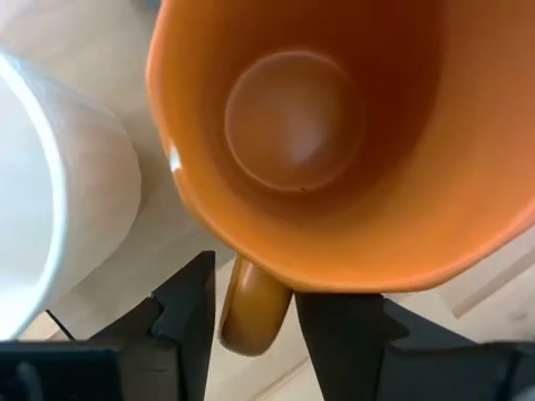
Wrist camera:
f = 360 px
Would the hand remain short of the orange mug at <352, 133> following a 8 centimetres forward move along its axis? no
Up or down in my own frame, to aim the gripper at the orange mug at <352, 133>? up
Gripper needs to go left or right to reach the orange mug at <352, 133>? right
